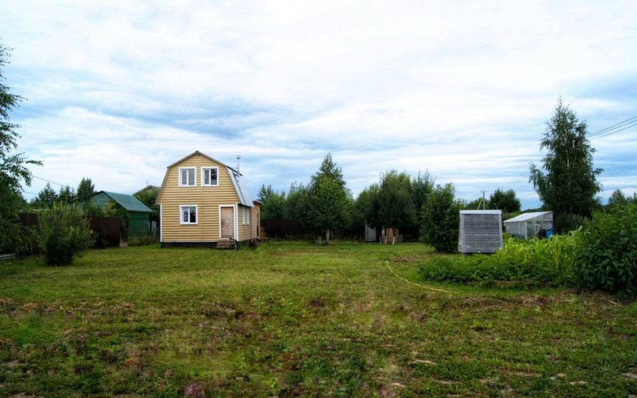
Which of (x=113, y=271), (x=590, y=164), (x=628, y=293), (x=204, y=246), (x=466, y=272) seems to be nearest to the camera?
(x=628, y=293)

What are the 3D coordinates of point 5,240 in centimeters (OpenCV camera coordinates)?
(-924, 121, 1366)

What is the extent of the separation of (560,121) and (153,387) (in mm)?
34408

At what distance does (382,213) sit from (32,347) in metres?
27.5

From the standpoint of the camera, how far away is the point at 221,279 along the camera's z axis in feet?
37.8

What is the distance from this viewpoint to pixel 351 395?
161 inches

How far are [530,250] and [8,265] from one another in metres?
16.3

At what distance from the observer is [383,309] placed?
7.75 meters

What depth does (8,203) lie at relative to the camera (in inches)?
530

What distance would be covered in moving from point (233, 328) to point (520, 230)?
31.9m

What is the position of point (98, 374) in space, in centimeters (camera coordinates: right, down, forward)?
(-219, 174, 459)

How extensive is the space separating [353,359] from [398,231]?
28887 mm

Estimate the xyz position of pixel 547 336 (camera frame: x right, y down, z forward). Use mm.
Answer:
(2986, 1782, 6016)

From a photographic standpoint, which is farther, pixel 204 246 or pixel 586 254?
pixel 204 246

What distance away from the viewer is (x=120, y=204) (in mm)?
29750

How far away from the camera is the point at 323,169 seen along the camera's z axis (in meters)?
42.6

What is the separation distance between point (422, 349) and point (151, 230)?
34141mm

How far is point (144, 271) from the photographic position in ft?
43.8

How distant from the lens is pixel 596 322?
6688 millimetres

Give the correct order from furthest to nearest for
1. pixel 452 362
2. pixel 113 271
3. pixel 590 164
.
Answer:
pixel 590 164, pixel 113 271, pixel 452 362

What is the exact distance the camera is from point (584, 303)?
26.2 ft

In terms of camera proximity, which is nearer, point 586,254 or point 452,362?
point 452,362

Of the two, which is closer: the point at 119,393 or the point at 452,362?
the point at 119,393
